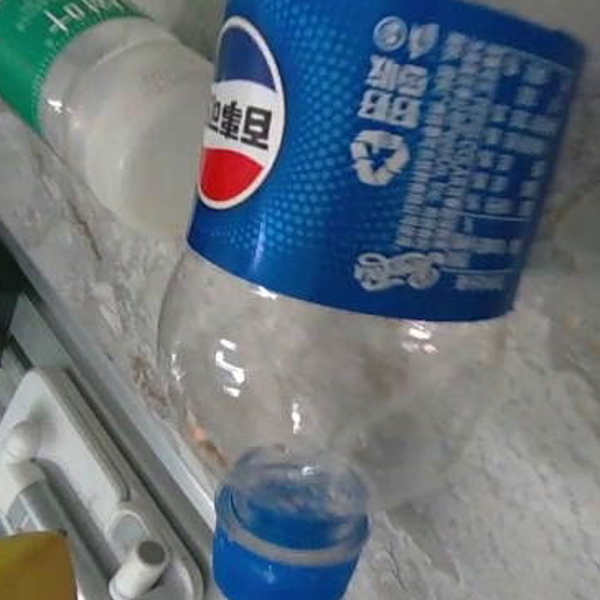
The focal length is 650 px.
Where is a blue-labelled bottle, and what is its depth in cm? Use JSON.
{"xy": [379, 168], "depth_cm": 8.1}
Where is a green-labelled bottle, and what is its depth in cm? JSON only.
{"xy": [68, 37], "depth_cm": 13.6}
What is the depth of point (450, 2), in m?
0.075
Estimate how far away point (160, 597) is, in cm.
20.2
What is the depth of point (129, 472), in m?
0.219
